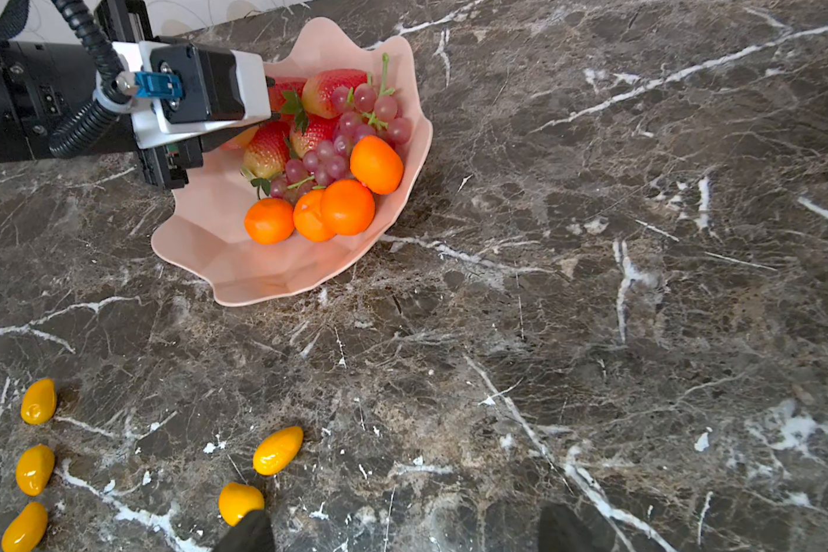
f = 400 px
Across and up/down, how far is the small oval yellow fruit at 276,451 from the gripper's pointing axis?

Left: 9.2 centimeters and down: 13.2 centimeters.

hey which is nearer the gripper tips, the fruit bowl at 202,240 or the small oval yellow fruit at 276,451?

The small oval yellow fruit.

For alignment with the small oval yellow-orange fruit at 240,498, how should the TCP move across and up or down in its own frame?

Left: 11.7 centimeters and down: 15.9 centimeters.

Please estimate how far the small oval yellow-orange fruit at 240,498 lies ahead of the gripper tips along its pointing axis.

13.4 centimeters.

